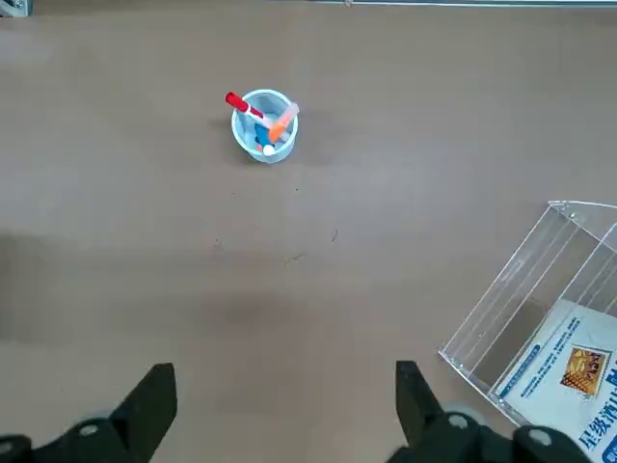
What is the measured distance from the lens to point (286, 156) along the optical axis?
0.61m

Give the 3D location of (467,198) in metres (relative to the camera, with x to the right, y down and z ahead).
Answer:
(0.259, -0.058, 0.612)

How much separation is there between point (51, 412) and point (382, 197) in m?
0.66

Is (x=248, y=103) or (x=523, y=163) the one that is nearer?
(x=248, y=103)

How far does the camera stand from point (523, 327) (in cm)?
62.0

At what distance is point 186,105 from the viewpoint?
0.60m

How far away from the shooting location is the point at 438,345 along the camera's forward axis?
62.3cm

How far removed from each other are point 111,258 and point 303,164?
1.154ft

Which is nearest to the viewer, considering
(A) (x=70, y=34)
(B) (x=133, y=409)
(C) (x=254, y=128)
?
(B) (x=133, y=409)

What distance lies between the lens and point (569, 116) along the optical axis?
607 mm

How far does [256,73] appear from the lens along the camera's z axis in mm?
602

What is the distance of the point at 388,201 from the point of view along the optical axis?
24.09 inches

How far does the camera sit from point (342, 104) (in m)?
0.60

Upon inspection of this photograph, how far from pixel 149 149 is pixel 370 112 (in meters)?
0.36

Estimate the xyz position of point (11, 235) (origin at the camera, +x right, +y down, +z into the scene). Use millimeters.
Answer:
(-492, 4, 609)

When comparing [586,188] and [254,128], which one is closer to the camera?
[254,128]

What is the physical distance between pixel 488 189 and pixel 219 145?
0.45m
